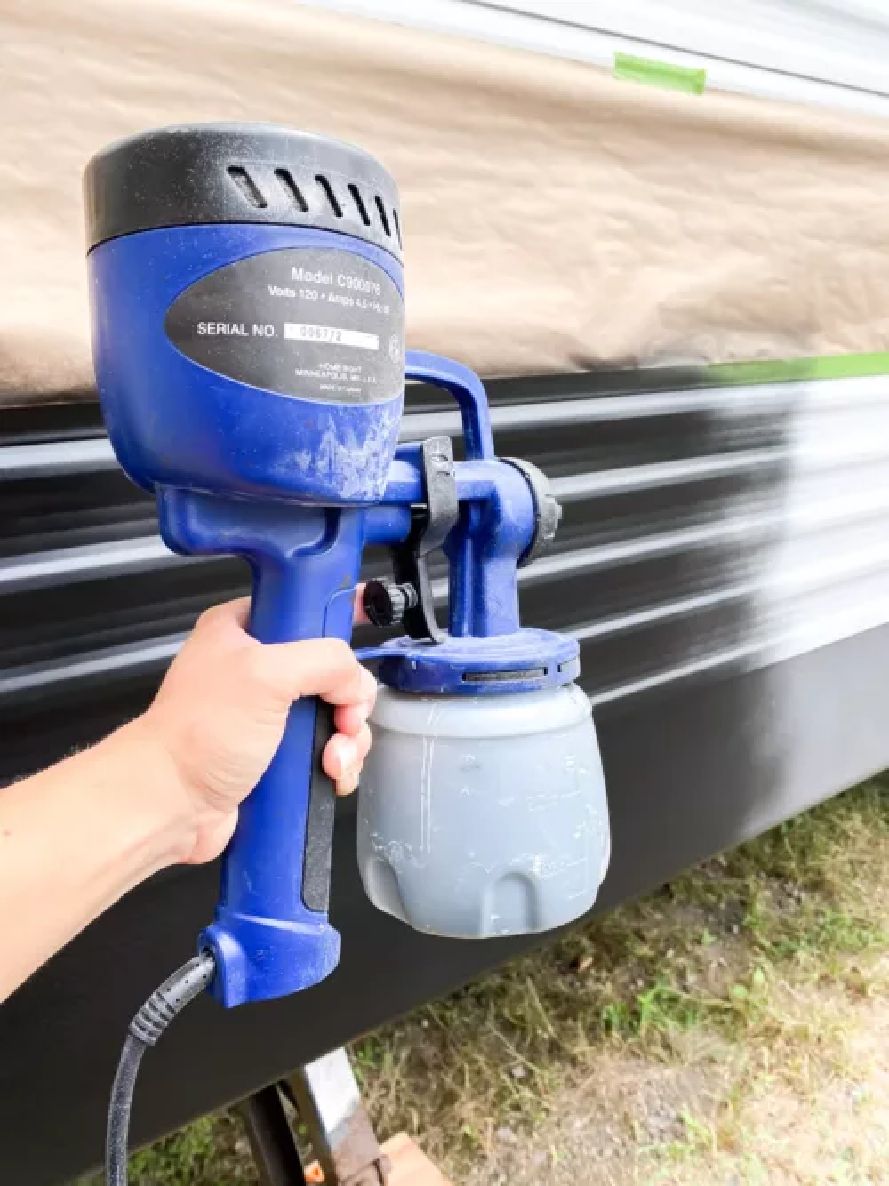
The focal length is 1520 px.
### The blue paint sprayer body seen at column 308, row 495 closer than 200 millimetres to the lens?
no

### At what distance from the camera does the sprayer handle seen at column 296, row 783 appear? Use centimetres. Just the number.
56.4

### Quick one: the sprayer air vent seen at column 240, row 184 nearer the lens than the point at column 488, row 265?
yes

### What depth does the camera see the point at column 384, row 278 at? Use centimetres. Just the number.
52.8

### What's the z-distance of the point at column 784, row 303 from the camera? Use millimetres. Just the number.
840

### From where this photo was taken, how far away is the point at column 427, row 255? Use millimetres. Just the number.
694

